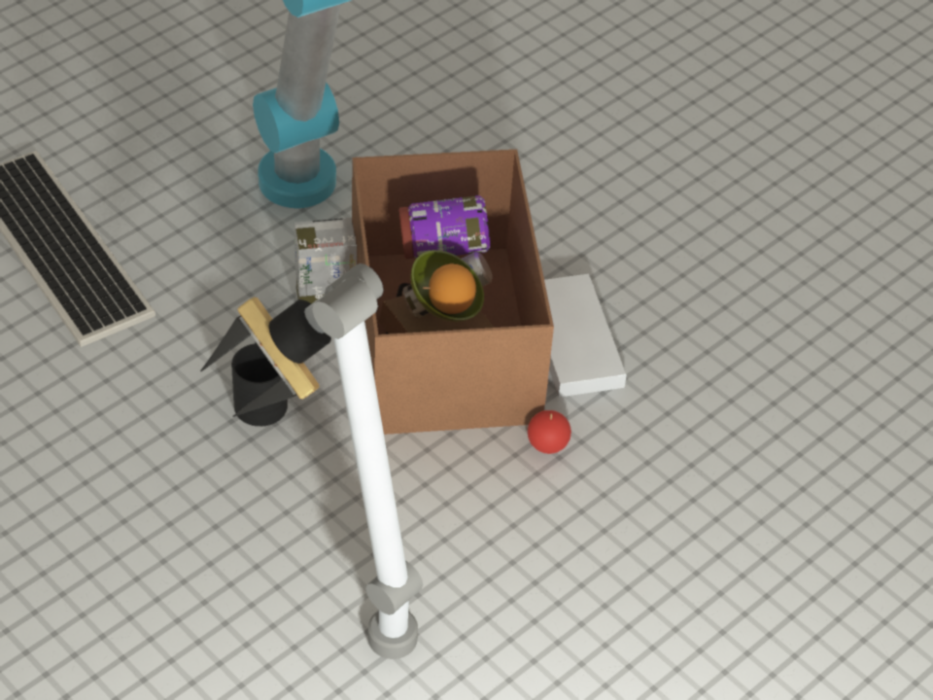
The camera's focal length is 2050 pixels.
Question: From the camera, how far is the mug at 253,383? Reply in plain English.
Answer: The mug at 253,383 has a depth from the camera of 303 centimetres.

Question: What is the distance between the camera and the box at 581,339? Reply in plain English.
Answer: The box at 581,339 has a depth from the camera of 321 centimetres.

Question: What's the camera depth reading for the jar at 445,227? Reply in plain English.
Answer: Along the camera's viewing axis, the jar at 445,227 is 311 centimetres out.

